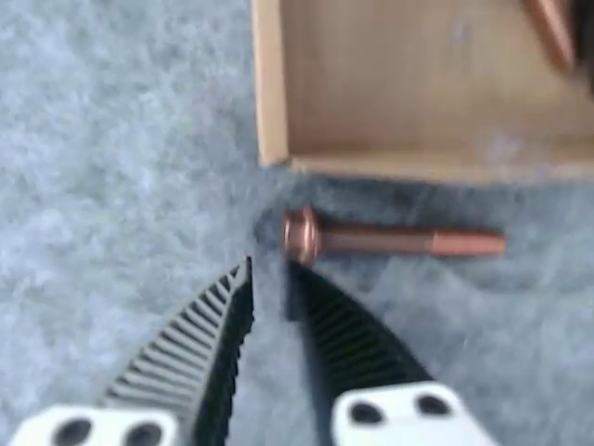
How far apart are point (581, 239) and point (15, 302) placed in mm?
179

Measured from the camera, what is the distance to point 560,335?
0.468ft

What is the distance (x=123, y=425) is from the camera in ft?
0.23

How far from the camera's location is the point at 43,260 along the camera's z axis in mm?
126

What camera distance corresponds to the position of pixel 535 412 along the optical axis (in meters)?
0.15

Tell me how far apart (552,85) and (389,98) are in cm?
4.9

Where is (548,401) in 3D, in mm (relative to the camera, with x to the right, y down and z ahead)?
(90, 63, 149)

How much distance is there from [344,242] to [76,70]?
89 mm

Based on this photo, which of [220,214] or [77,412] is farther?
[220,214]

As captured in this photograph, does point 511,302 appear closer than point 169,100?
No

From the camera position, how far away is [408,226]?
0.13m

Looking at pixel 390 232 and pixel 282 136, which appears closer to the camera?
pixel 282 136

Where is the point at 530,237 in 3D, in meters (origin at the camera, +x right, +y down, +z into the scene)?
(0.075, 0.004, 0.134)

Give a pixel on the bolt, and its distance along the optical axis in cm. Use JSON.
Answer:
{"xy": [390, 243], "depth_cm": 12.5}

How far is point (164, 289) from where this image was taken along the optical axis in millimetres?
130

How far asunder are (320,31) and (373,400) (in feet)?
0.31

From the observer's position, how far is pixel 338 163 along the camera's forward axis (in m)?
0.09

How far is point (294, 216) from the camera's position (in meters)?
0.12
